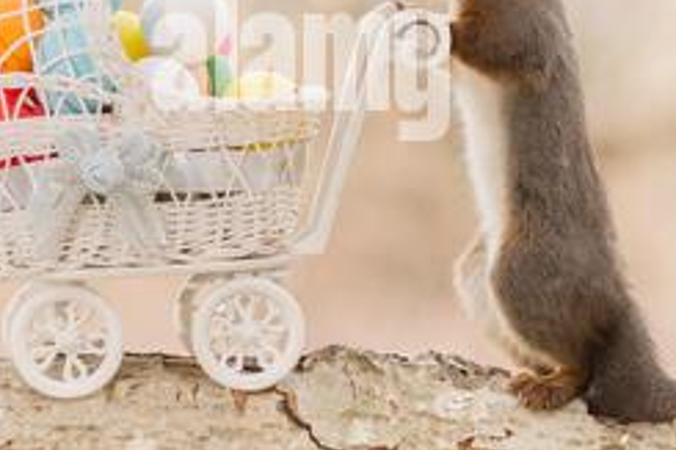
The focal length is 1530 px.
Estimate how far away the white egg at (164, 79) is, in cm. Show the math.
Edge pixels: (135, 63), (201, 103)
Actual span ≈ 11.6 cm
Span in the image = √((201 - 135)² + (103 - 63)²) = 77 px
Distance from the camera = focal length · actual span / span in the image = 1530 · 11.6 / 77 = 230.5 cm
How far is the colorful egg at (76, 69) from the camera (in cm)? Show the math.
Edge pixels: (75, 11), (75, 115)
Actual span ≈ 15.4 cm
Span in the image = 115 - 11 = 104 px
Distance from the camera = focal length · actual span / span in the image = 1530 · 15.4 / 104 = 226.6 cm
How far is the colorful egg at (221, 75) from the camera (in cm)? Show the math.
Edge pixels: (217, 54), (221, 96)
Actual span ≈ 6.7 cm
Span in the image = √((221 - 217)² + (96 - 54)²) = 42 px
Distance from the camera = focal length · actual span / span in the image = 1530 · 6.7 / 42 = 244.1 cm
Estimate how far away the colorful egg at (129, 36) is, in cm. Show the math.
Edge pixels: (121, 9), (140, 60)
Actual span ≈ 8.4 cm
Span in the image = √((140 - 121)² + (60 - 9)²) = 54 px
Distance from the camera = focal length · actual span / span in the image = 1530 · 8.4 / 54 = 238.0 cm
